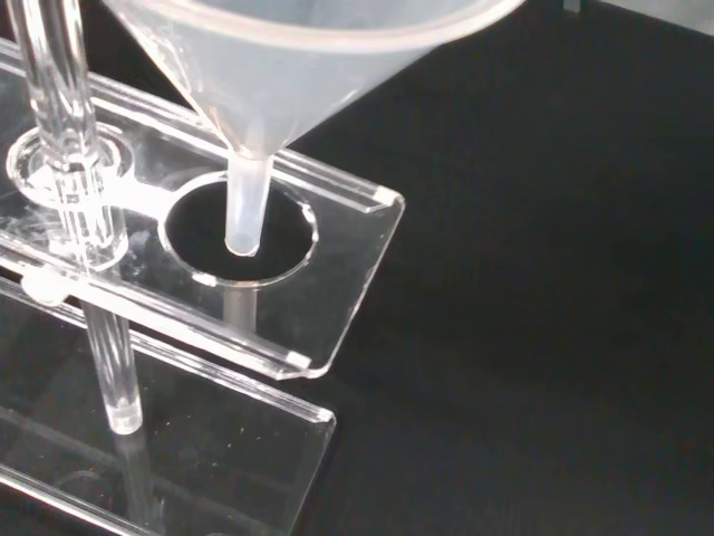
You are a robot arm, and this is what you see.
**How far away from the viewer does the surface at (397, 136) sit? [m] Reply in plain English.**
It's 0.533 metres away.

**Where along the depth axis is the surface at (162, 154), counting from the camera? [m] Reply in plain English.**
Somewhere near 0.211 metres.

**camera to the surface at (81, 270) distance pls
[m] Reply in plain English.**
Somewhere near 0.186 metres.

**Along the viewing direction, how far away is the surface at (383, 314)? [m] Reply in plain English.**
About 0.421 metres from the camera.

**Estimate how far from the lens the surface at (519, 91) is. [m] Reply in plain English.**
About 0.603 metres from the camera.

**If I'm looking through this camera, how far away is the surface at (491, 246)? [m] Reply in plain English.**
Approximately 0.476 metres.

